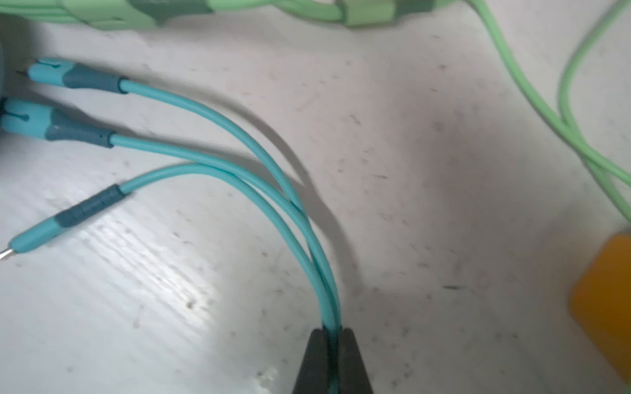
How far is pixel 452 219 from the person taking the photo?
0.125 m

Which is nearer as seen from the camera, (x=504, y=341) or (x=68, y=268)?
(x=68, y=268)

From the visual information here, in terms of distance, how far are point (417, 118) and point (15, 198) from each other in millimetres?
151

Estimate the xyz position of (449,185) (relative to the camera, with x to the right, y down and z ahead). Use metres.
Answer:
(0.060, -0.005, 0.124)

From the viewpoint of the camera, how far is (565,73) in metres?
0.129

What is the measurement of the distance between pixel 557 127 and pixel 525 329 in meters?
0.091

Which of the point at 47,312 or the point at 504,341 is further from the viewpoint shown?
the point at 504,341

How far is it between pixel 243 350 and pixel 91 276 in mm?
60

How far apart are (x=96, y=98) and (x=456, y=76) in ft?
0.469

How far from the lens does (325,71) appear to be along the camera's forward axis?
11.4 centimetres

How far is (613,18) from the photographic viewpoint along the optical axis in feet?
0.428

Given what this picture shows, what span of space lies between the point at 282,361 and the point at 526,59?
0.166 meters

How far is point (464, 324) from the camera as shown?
0.128m

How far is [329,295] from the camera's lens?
0.107 m

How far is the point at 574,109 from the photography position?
131 millimetres

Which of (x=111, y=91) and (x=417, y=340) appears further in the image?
(x=417, y=340)

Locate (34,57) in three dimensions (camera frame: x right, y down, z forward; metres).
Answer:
(-0.096, -0.045, 0.101)

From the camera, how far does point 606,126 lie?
13.4cm

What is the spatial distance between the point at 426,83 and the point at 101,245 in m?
0.140

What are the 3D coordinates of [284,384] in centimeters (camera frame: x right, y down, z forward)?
(-1.2, 6.9, 11.8)

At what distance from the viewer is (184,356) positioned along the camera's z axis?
0.113m
